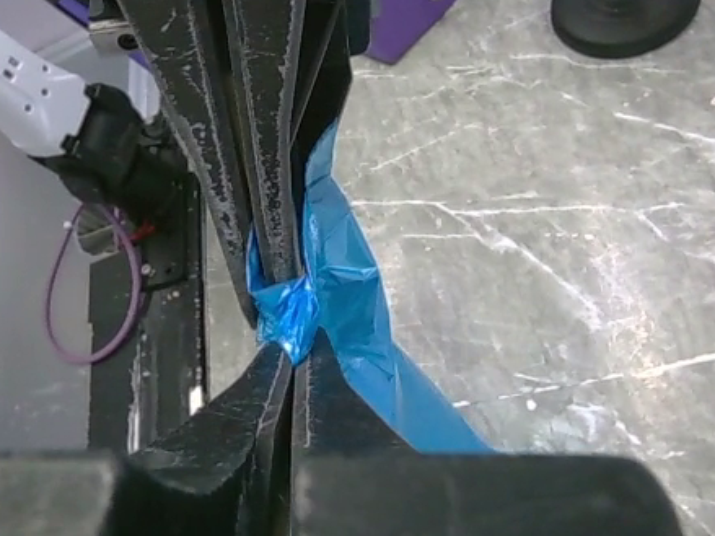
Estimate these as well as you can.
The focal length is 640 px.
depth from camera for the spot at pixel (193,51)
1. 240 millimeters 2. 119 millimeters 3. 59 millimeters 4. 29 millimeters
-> 2.
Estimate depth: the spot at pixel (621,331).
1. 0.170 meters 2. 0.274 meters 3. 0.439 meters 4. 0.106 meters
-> 3.
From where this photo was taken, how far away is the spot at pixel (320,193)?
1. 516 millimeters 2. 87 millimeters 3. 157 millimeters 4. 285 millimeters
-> 3.
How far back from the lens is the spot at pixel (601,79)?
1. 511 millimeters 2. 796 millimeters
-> 1.
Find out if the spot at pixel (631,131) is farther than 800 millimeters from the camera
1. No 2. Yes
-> 1.
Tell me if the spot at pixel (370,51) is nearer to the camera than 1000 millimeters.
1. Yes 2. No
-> 1.
